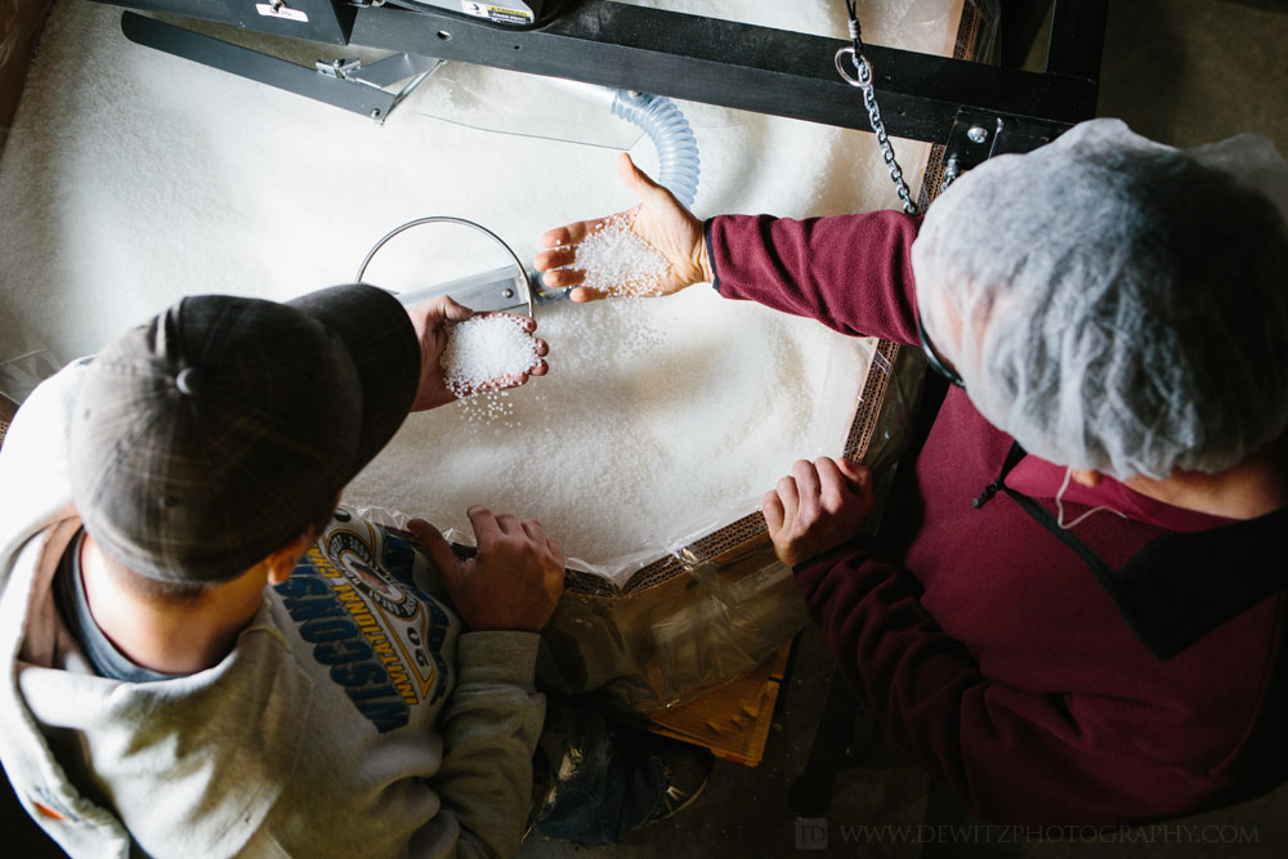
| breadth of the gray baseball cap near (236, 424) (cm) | 18 |
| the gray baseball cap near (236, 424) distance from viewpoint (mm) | 677 |
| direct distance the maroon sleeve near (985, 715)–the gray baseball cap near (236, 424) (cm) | 70 |
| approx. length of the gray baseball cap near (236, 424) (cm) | 27 |
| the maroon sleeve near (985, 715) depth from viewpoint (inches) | 36 |
